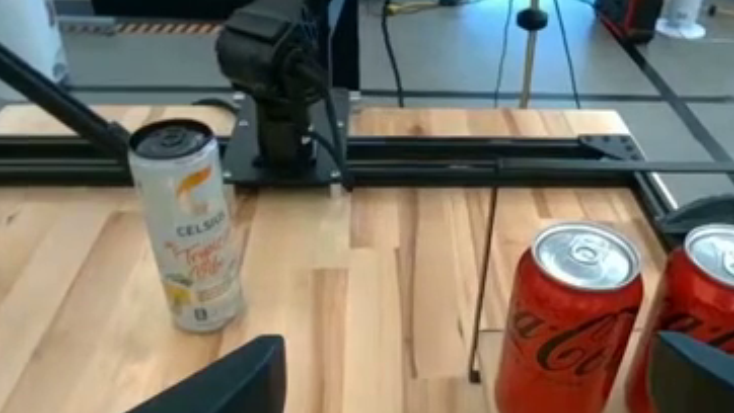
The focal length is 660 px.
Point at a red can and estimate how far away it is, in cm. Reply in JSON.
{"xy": [576, 284], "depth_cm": 31.2}
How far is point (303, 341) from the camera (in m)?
0.51
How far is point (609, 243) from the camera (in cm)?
33.9
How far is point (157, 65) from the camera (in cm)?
286.3
